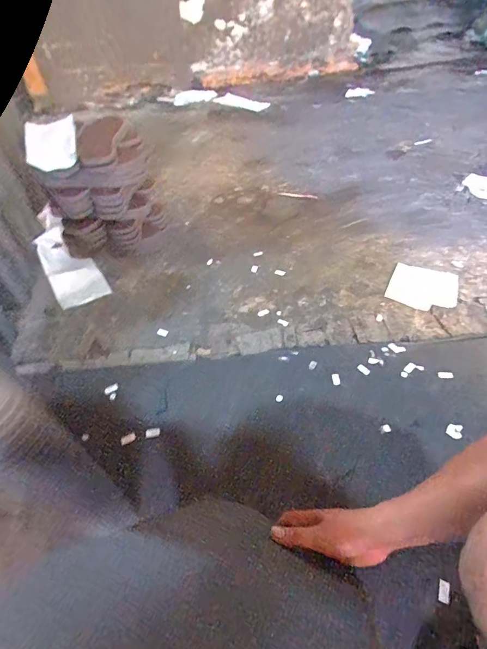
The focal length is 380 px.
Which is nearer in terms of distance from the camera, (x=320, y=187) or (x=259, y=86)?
(x=320, y=187)

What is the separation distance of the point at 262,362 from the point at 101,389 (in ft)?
1.055

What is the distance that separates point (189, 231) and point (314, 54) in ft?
5.601

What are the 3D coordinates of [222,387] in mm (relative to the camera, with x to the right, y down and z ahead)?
(-41, 124, 740)

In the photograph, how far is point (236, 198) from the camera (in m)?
1.259

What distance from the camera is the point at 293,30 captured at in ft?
7.292

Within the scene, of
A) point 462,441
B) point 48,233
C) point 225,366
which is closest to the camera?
point 462,441

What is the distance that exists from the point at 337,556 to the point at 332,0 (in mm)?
2780

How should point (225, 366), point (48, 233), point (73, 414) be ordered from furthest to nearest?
point (48, 233)
point (225, 366)
point (73, 414)

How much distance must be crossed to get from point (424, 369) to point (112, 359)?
633 millimetres

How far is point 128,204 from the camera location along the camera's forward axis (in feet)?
3.161

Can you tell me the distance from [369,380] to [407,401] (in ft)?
0.244

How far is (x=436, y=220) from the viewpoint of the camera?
102.0 cm

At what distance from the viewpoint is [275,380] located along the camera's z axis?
2.405 ft

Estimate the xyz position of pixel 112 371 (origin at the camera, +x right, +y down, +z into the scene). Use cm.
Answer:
(-27.0, 9.7, 77.7)

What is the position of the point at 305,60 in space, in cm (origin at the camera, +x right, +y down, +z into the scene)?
(34.7, -147.2, 209.8)

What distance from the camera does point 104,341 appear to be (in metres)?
0.866

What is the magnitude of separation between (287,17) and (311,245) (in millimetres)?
1918

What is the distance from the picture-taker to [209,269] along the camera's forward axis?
99.8 centimetres

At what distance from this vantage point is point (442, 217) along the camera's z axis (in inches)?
40.65

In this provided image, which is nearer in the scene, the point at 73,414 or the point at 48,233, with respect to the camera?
the point at 73,414

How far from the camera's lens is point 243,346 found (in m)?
0.802

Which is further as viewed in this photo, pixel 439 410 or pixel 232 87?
pixel 232 87
